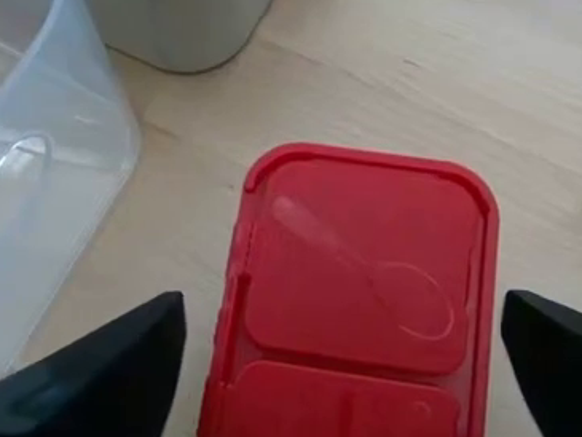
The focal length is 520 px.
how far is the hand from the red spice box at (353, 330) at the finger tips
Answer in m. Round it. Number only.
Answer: 0.02
